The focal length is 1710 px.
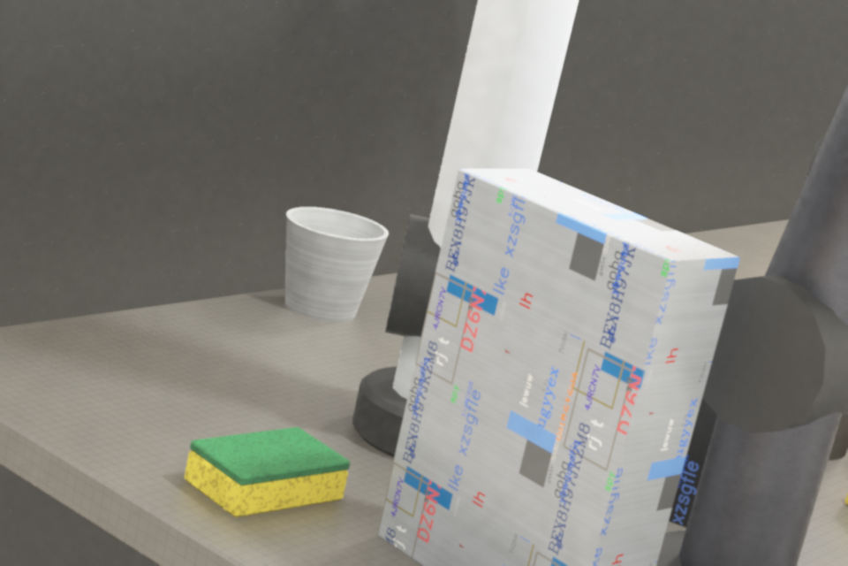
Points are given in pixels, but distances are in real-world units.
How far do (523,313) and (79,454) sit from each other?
0.303 m

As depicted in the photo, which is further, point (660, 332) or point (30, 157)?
point (30, 157)

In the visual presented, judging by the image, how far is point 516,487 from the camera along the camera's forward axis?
94.5cm

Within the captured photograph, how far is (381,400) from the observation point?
115.3cm

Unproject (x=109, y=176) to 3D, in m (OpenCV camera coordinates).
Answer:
(-0.264, -0.089, 1.436)

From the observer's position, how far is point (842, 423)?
1.327 metres

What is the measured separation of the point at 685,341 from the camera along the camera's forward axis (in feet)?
2.936

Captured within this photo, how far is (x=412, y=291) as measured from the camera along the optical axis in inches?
44.27

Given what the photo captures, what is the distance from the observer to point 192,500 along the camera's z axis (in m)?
1.020

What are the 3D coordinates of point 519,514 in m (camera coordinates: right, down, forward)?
(0.053, 0.127, 0.944)

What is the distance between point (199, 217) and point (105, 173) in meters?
0.128

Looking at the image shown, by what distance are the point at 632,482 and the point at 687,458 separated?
0.235 meters

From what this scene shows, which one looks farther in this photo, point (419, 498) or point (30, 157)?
point (30, 157)

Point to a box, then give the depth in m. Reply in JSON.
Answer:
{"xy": [553, 379], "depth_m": 0.922}

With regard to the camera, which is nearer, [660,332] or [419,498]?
[660,332]

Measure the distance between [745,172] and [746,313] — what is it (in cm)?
145.3

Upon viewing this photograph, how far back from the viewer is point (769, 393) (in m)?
0.924

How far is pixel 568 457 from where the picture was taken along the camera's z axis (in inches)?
36.08
